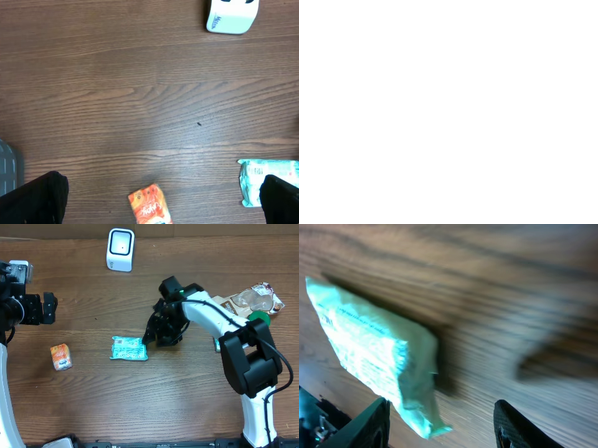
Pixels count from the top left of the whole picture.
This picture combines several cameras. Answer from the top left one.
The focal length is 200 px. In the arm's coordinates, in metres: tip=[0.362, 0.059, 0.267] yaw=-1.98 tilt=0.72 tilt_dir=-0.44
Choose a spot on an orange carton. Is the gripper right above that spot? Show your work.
Orange carton: pixel (149, 204)
Going straight down, the gripper lands at: (156, 171)
Error right in the image ≈ -0.010 m
Error up in the image ≈ -0.050 m
Image right, in the arm's axes = (cos(yaw), sin(yaw)) = (cos(-1.98), sin(-1.98)) = (-0.398, -0.917)
Image up, in the arm's axes = (-sin(yaw), cos(yaw)) = (0.917, -0.398)
Move = error right · image right + error up · image up = -0.010 · (-0.398, -0.917) + (-0.050) · (0.917, -0.398) = (-0.042, 0.029) m
Goal = tip + move = (0.362, 0.059) + (-0.042, 0.029) = (0.320, 0.088) m
Distance to move = √((-0.042)² + 0.029²) = 0.051 m
Lined up (within 0.02 m)? 0.051 ≥ 0.02, so no
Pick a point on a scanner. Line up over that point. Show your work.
Scanner: pixel (230, 15)
Going straight down, the gripper lands at: (156, 171)
Error right in the image ≈ 0.136 m
Error up in the image ≈ 0.288 m
Image right, in the arm's axes = (cos(yaw), sin(yaw)) = (cos(-1.98), sin(-1.98)) = (-0.398, -0.917)
Image up, in the arm's axes = (-sin(yaw), cos(yaw)) = (0.917, -0.398)
Move = error right · image right + error up · image up = 0.136 · (-0.398, -0.917) + 0.288 · (0.917, -0.398) = (0.210, -0.239) m
Goal = tip + move = (0.362, 0.059) + (0.210, -0.239) = (0.572, -0.180) m
Distance to move = √(0.210² + (-0.239)²) = 0.318 m
Lined up to begin with (within 0.02 m)? 0.318 ≥ 0.02, so no
